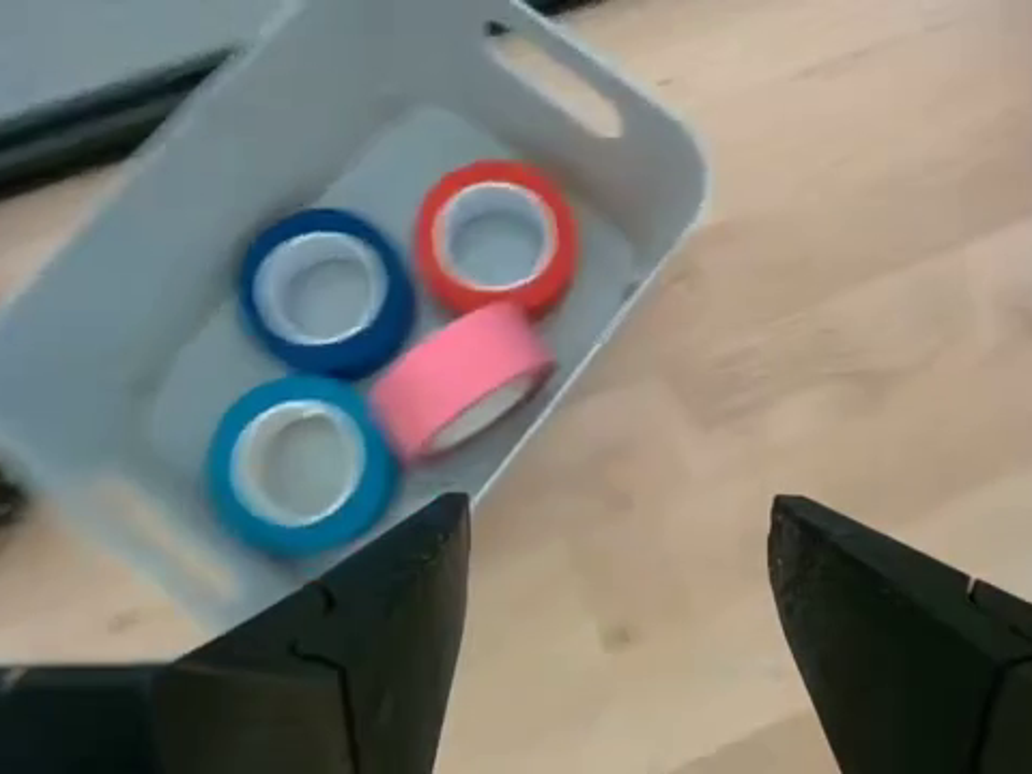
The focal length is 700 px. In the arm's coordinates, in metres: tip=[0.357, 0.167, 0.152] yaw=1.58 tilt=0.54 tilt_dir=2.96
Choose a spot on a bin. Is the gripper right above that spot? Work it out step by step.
Bin: pixel (656, 160)
Going straight down, the gripper lands at: (531, 520)
Offset right in the picture ≈ 0.034 m
Offset up in the picture ≈ 0.111 m
Picture right, in the arm's axes = (cos(yaw), sin(yaw)) = (cos(1.58), sin(1.58)) = (-0.009, 1.000)
Picture up, in the arm's axes = (-sin(yaw), cos(yaw)) = (-1.000, -0.009)
Move = offset right × picture right + offset up × picture up = 0.034 × (-0.009, 1.000) + 0.111 × (-1.000, -0.009) = (-0.111, 0.033) m
Goal = tip + move = (0.357, 0.167) + (-0.111, 0.033) = (0.246, 0.200) m
Length of the move = √((-0.111)² + 0.033²) = 0.116 m
Lined up (within 0.02 m)? 0.116 ≥ 0.02, so no
